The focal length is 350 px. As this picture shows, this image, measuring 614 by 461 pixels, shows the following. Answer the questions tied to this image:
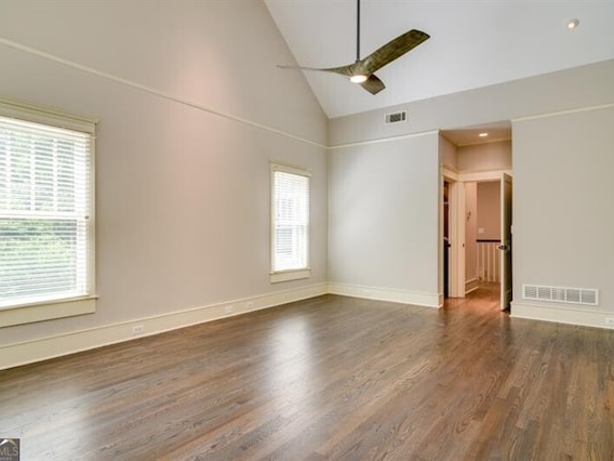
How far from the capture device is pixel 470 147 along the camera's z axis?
281 inches

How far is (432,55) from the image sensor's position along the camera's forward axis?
18.3ft

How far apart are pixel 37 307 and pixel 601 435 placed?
15.3 ft

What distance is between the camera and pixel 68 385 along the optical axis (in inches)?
114

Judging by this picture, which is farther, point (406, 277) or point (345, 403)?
point (406, 277)

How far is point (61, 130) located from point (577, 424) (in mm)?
5028

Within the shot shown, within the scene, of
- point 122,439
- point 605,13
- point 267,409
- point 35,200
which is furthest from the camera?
point 605,13

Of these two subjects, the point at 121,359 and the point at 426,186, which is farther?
the point at 426,186

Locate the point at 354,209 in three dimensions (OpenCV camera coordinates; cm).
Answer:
(93, -42, 707)

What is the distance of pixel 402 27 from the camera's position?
17.6 ft

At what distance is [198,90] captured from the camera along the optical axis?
4866 millimetres

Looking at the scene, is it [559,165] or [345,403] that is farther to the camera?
[559,165]

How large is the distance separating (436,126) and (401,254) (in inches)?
90.9

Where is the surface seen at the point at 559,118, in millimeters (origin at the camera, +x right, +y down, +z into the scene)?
(3618, -1606, 5166)

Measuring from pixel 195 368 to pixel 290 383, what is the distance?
964 mm

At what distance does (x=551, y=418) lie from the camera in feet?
8.20

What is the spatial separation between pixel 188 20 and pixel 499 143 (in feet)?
18.9

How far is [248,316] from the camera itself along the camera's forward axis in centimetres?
535

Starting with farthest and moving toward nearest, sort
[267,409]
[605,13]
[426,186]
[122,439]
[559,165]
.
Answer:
[426,186]
[559,165]
[605,13]
[267,409]
[122,439]

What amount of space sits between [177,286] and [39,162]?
2074 mm

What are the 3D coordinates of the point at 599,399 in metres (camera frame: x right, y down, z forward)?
(2.26, 1.31, 2.79)

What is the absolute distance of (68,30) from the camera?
3.58 meters

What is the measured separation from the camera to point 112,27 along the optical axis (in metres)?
3.94
